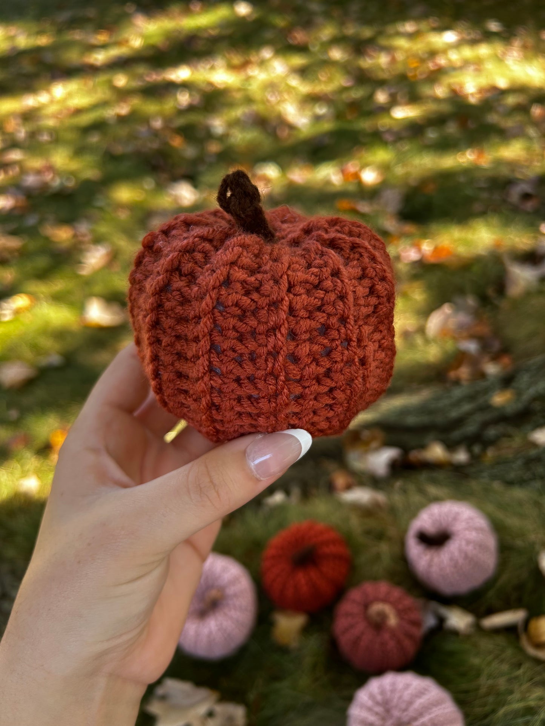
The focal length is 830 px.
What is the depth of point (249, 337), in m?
0.419
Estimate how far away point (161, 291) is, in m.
0.431
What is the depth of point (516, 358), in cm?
73.2
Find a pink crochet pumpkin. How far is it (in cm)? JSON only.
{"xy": [220, 610], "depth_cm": 57.9}
